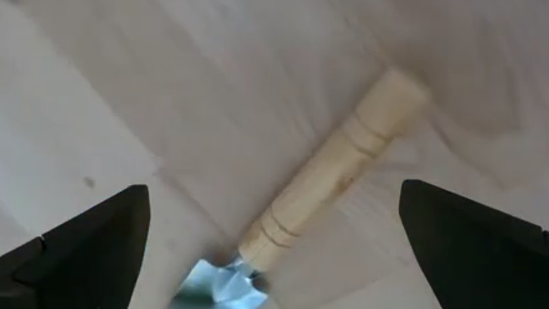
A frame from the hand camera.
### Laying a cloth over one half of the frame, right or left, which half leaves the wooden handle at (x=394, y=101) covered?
right

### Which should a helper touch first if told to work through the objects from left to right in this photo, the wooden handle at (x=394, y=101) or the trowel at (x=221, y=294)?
the trowel

